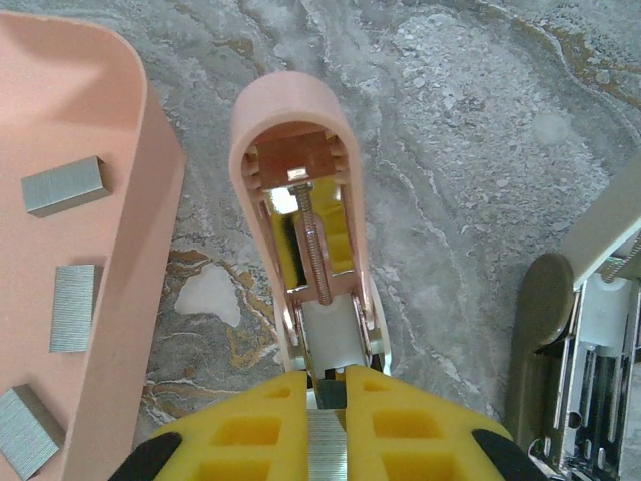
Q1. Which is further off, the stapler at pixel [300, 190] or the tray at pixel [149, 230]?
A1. the tray

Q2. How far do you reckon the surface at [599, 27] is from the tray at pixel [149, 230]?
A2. 169 millimetres

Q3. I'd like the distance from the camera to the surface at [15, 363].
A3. 119 millimetres

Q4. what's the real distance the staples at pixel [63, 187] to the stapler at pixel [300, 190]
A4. 95 millimetres

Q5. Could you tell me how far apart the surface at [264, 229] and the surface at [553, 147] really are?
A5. 110 millimetres

